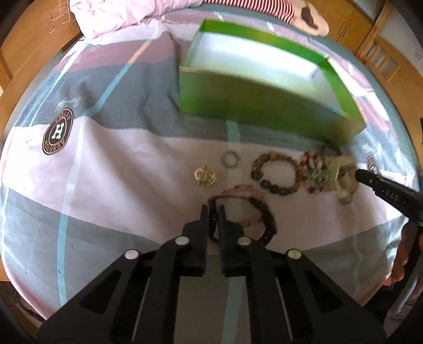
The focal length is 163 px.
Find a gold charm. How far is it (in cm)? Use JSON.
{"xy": [205, 176], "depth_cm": 16.1}
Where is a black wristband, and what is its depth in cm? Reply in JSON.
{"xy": [265, 215], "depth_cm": 16.1}
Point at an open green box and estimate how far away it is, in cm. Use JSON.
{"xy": [264, 105], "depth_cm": 17.1}
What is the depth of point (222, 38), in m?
0.249
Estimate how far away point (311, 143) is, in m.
0.212
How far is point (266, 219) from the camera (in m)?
0.160
